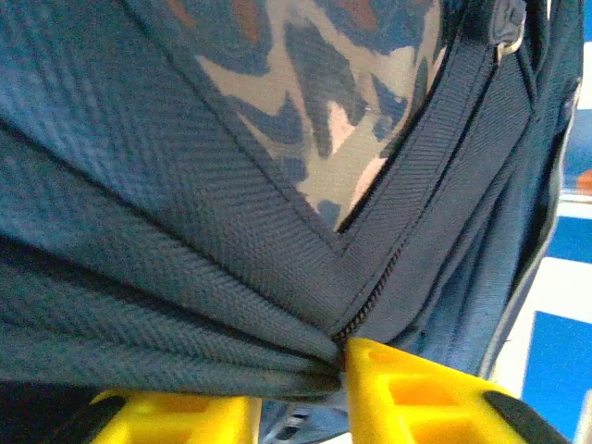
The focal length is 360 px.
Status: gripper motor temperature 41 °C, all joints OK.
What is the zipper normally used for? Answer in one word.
Closing
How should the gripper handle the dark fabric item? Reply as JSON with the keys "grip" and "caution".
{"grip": "pinch a thick fold of the fabric firmly", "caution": "avoid snagging or pulling on the zipper"}
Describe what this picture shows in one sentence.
A close-up of dark fabric with a zipper and a camouflage-patterned panel, with yellow gripper fingers at the bottom edge and a blurry blue and white background on the right.
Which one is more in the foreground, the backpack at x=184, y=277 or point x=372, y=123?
the backpack at x=184, y=277
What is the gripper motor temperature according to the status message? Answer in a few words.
41 °C
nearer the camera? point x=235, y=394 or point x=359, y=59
point x=235, y=394
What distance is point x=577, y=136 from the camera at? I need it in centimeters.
roughly 60.3 cm
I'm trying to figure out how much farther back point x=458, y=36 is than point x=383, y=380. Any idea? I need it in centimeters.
roughly 5.1 cm
